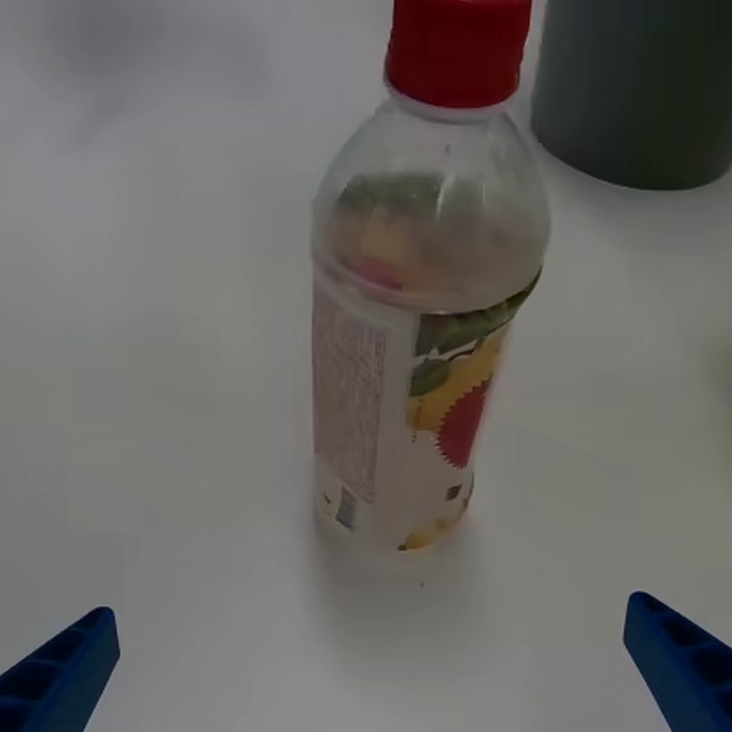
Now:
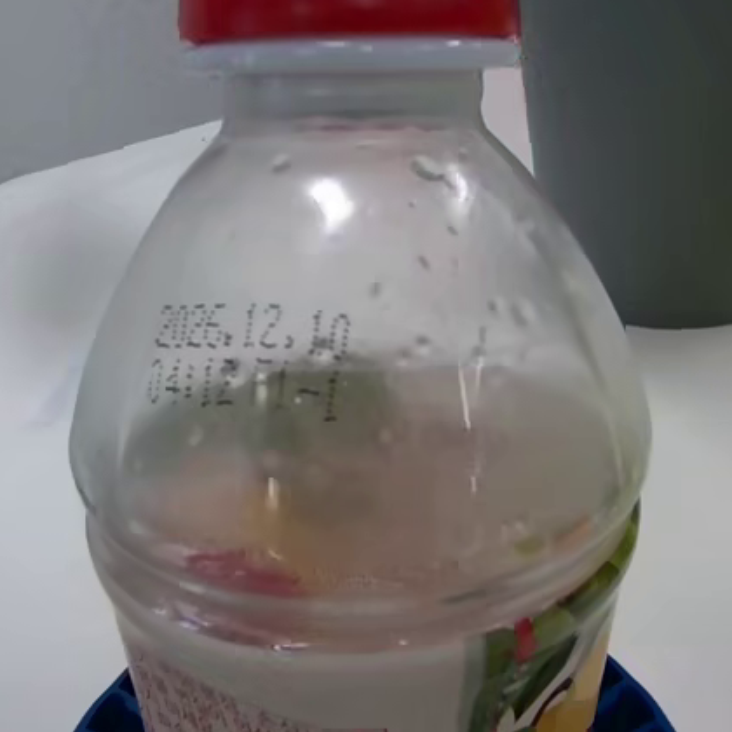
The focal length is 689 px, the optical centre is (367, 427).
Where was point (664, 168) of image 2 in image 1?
[648, 39]
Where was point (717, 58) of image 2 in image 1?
out of view
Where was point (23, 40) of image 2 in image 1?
out of view
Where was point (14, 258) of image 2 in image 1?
out of view
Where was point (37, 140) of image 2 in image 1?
out of view
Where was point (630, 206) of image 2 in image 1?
[613, 67]
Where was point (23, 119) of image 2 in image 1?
out of view
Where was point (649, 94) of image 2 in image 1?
out of view
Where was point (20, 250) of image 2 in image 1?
out of view
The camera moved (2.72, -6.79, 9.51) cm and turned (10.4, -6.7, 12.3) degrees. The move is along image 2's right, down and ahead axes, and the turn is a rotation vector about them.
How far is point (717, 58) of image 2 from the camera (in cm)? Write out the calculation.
In image 1: out of view, so can't triangulate
Estimated depth ≈ 29.3 cm
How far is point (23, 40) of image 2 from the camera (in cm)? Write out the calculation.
In image 1: out of view, so can't triangulate
Estimated depth ≈ 74.9 cm
